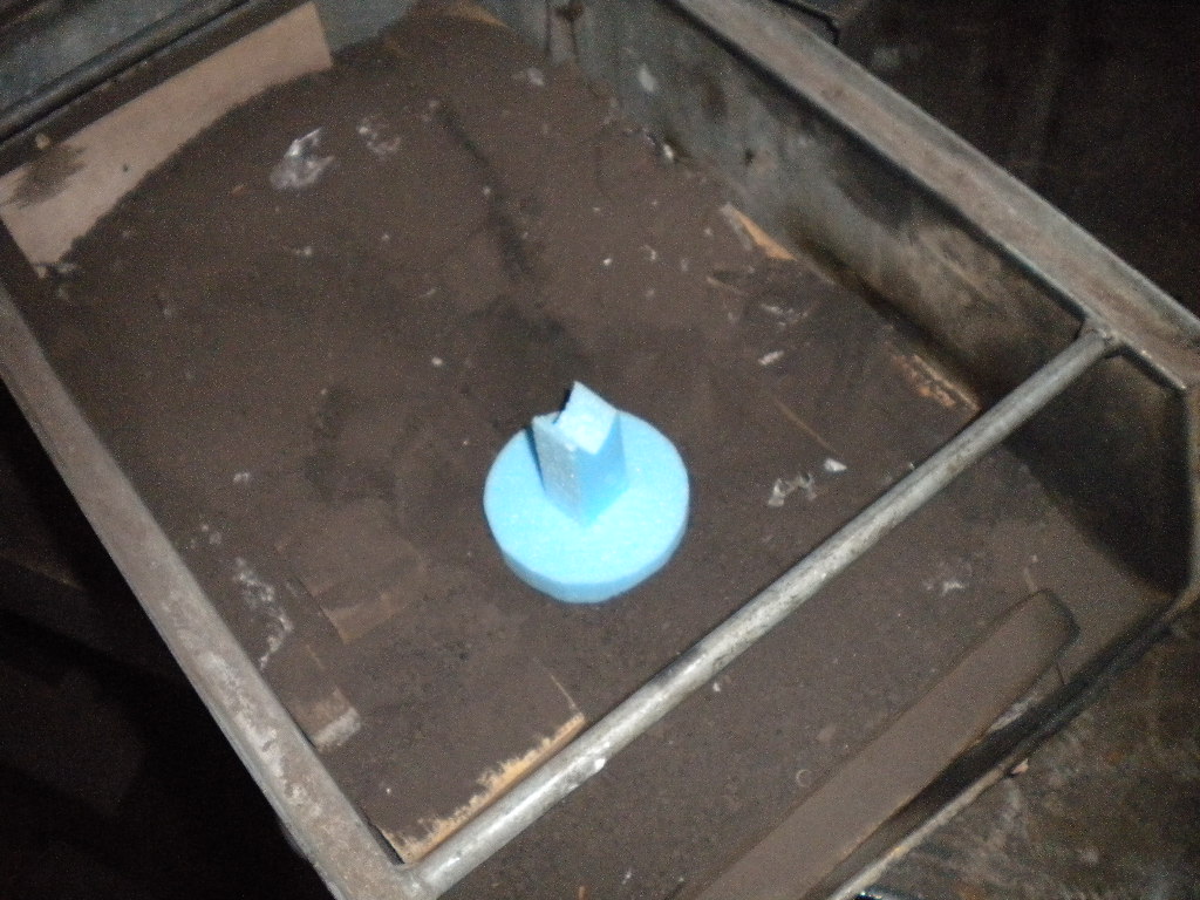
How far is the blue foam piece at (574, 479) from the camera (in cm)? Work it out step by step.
Edge pixels: (515, 573), (658, 430)
True size ~ 14.6 cm
Size in the image = sqrt((658 - 515)**2 + (573 - 430)**2) = 202 px
Focal length ~ 1210 px
Distance = focal length * true size / size in the image = 1210 * 14.6 / 202 = 87.5 cm
